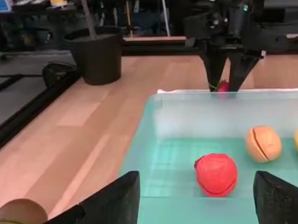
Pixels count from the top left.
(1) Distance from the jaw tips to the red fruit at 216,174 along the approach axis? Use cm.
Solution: 14.8 cm more.
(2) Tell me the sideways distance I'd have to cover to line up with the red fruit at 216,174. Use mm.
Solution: 31 mm right.
